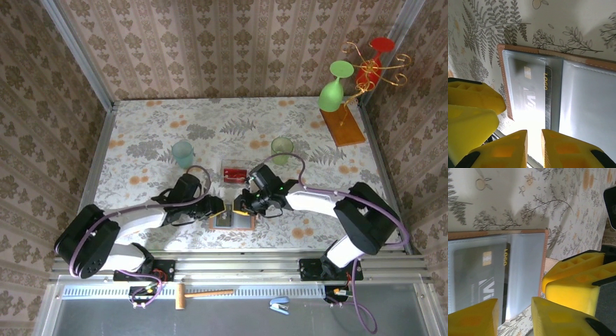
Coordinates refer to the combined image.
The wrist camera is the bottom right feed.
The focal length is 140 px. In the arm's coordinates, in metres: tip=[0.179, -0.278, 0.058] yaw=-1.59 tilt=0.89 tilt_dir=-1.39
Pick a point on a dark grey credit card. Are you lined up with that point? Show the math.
Dark grey credit card: at (482, 275)
Spot straight below the gripper: (484, 288)
Gap right in the picture ≈ -0.001 m
Gap up in the picture ≈ 0.013 m
Picture right, in the arm's axes = (cos(yaw), sin(yaw)) = (cos(-1.59), sin(-1.59)) = (-0.019, -1.000)
Picture up, in the arm's axes = (-sin(yaw), cos(yaw)) = (1.000, -0.019)
Move = gap right × picture right + gap up × picture up = -0.001 × (-0.019, -1.000) + 0.013 × (1.000, -0.019) = (0.013, 0.001) m
Goal = tip + move = (0.179, -0.278) + (0.013, 0.001) = (0.192, -0.277) m
Length of the move = √(0.013² + 0.001²) = 0.013 m
Lined up (within 0.02 m)? 0.013 < 0.02, so yes
